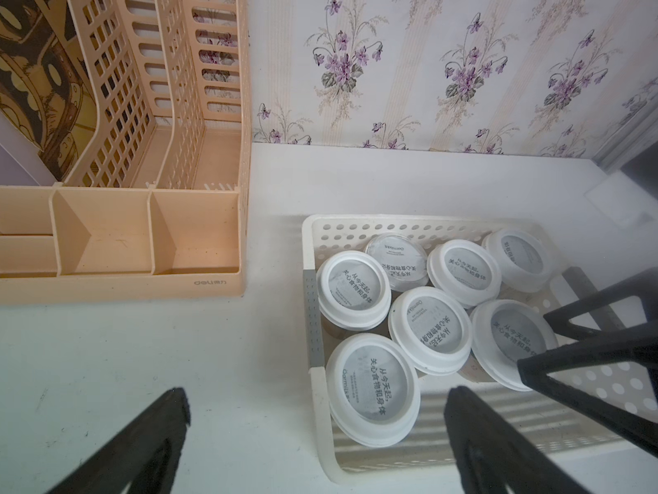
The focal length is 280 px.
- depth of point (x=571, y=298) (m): 0.304
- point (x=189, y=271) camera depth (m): 0.311
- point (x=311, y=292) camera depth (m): 0.233
